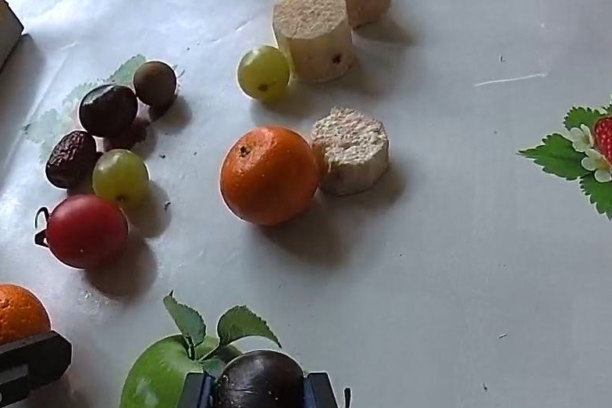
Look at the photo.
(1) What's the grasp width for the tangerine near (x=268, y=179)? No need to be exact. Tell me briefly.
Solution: Maybe 3 cm.
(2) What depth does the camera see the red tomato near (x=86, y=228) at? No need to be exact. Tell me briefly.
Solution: Looks like 17 cm.
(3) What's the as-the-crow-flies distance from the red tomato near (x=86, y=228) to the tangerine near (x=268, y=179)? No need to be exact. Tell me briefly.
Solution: My estimate is 7 cm.
